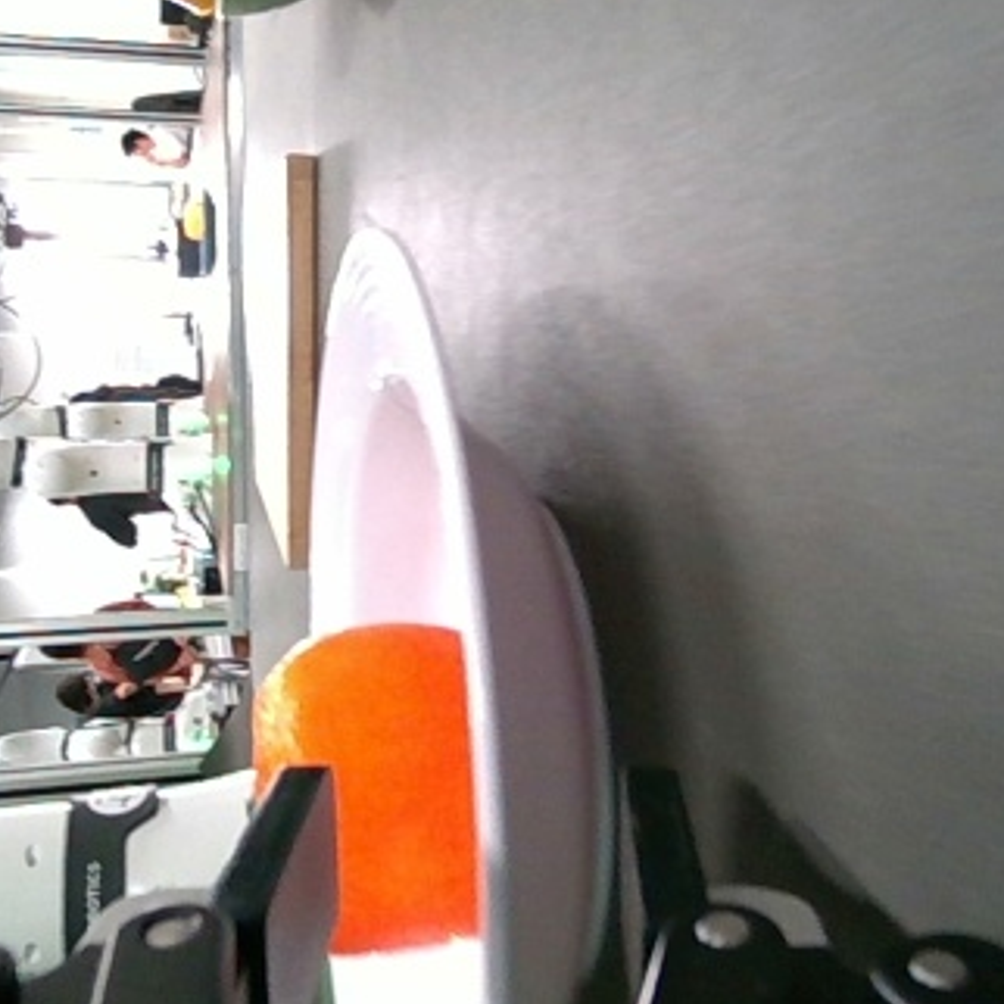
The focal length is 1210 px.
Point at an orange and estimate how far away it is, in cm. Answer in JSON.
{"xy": [378, 777], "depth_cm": 19.5}
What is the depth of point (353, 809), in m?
0.19
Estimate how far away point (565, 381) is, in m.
0.24
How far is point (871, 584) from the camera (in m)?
0.13
